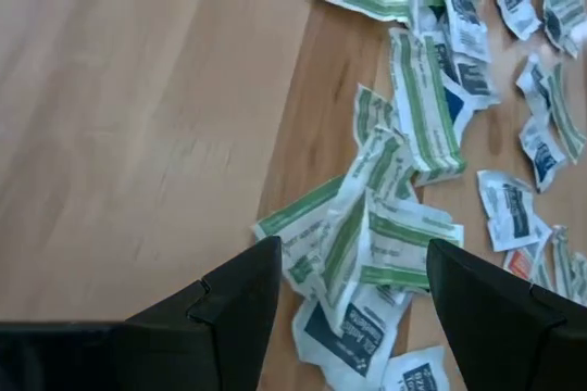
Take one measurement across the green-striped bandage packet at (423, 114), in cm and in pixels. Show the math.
Actual size ≈ 8.6 cm
Opposite edges: (401, 29), (441, 179)
Size in the image = √((441 - 401)² + (179 - 29)²) = 155 px
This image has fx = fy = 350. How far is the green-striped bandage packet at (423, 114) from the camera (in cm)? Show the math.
Distance from the camera = focal length × actual size / size in the image = 350 × 8.6 / 155 = 19.4 cm
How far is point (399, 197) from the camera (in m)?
0.17
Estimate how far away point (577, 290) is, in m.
0.27
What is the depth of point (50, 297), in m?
0.09
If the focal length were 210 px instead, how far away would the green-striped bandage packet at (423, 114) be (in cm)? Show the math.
Distance from the camera = focal length × actual size / size in the image = 210 × 8.6 / 155 = 11.7 cm
